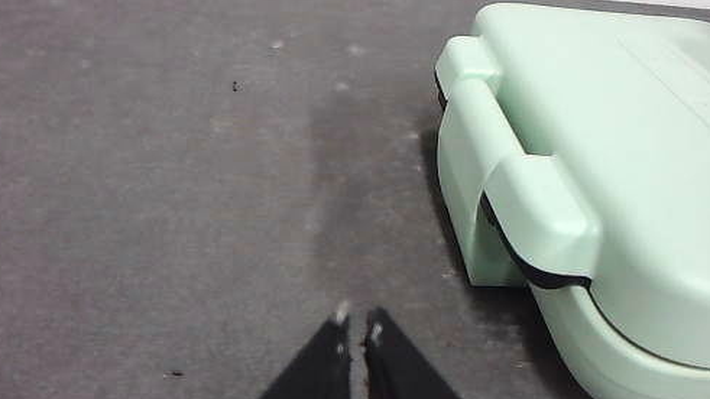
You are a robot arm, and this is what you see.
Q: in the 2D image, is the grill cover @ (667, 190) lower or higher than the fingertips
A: higher
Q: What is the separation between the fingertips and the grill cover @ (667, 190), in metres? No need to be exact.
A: approximately 0.16 m
